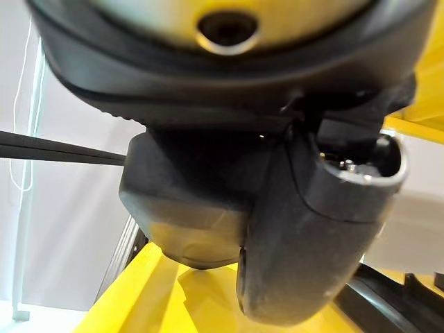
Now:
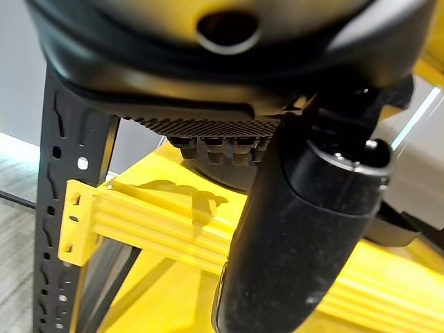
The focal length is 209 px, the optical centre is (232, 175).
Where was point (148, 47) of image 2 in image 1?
on the gripper
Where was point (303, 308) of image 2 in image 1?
on the gripper
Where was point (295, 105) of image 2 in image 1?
on the gripper
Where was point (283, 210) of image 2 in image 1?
on the gripper
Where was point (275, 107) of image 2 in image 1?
on the gripper
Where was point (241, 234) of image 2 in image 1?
on the gripper
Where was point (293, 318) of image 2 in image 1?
on the gripper
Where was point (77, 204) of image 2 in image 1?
out of view
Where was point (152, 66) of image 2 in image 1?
on the gripper
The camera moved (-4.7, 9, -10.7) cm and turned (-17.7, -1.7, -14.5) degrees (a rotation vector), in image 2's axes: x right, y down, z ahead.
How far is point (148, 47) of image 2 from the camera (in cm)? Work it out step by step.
Match in image 1: it moves with the camera, so can't triangulate
Depth ≈ 4.4 cm
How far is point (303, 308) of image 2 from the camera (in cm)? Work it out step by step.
Match in image 1: it moves with the camera, so can't triangulate
Depth ≈ 7.8 cm
